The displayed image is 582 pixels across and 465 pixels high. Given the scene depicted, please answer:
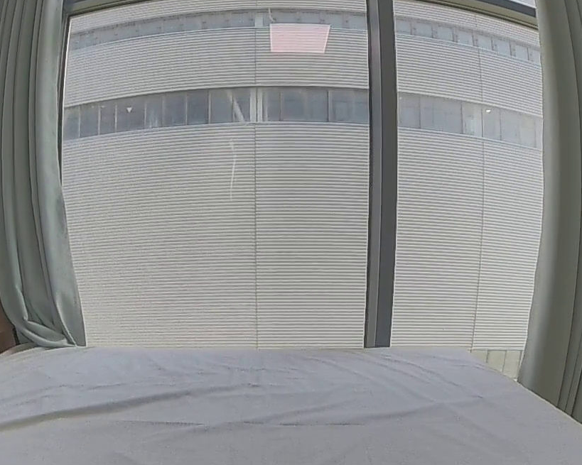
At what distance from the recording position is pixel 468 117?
1.56m

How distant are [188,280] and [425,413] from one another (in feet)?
3.68

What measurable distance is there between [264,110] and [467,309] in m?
1.21

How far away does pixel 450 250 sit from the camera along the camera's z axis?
1505 mm

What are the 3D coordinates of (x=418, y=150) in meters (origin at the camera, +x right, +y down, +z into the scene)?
(0.522, -0.356, 1.542)

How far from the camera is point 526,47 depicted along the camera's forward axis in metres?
1.60

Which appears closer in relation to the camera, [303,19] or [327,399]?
[327,399]

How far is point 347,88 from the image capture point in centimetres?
165.2

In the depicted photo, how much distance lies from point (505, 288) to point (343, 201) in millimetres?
806

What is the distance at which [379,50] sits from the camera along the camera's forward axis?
1.54 metres

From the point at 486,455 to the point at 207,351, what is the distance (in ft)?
3.49

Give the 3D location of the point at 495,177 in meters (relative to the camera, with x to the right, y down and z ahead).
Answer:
(0.878, -0.278, 1.533)

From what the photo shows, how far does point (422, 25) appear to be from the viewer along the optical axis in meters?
1.61

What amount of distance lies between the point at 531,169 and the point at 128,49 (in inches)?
73.35

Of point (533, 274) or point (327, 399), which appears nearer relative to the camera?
point (327, 399)

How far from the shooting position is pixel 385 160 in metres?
1.49

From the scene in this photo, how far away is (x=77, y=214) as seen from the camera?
1.54 m

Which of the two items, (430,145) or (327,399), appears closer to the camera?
(327,399)

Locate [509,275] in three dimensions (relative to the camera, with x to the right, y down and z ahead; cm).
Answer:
(96.3, 13.8, 149.3)

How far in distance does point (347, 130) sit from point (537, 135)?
0.87 meters

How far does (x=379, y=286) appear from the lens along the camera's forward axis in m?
1.46
